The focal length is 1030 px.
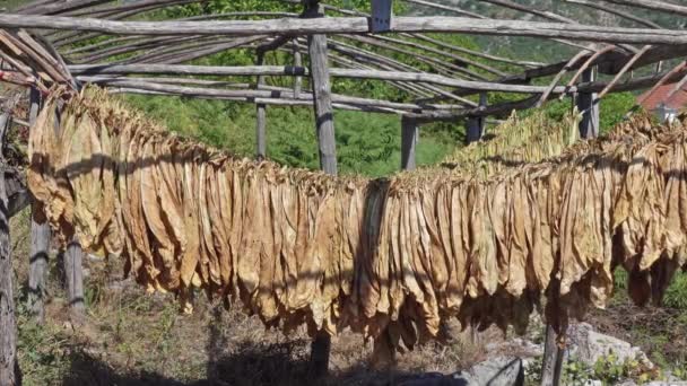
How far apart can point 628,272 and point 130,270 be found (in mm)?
1802

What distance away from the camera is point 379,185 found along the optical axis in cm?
375

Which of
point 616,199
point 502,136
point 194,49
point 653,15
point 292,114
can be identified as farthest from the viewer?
point 653,15

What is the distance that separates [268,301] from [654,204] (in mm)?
1406

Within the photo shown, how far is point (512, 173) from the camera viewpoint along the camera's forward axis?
3.69m

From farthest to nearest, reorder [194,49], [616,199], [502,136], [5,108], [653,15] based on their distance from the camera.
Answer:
1. [653,15]
2. [194,49]
3. [5,108]
4. [502,136]
5. [616,199]

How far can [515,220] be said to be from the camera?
362 centimetres

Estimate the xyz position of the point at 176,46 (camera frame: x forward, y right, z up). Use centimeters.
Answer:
(806, -131, 115)

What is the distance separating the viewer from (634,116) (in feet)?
12.9

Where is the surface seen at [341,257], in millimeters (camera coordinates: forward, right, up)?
(3730, -6, -235)

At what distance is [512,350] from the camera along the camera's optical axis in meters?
8.65

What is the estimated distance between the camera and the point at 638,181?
3.51m

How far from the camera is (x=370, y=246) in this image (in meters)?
3.70

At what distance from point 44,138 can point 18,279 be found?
5897 millimetres

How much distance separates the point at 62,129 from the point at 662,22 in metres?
16.0

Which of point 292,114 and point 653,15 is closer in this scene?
point 292,114

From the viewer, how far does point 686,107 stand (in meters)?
3.81

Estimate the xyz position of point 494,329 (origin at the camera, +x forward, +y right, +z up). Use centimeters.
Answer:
(929, 136, -123)

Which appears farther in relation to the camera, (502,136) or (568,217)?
(502,136)

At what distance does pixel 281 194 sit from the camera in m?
3.71

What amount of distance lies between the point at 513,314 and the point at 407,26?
3.85 ft

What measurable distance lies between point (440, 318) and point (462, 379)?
10.4 feet

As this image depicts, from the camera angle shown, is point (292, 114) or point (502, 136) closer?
point (502, 136)
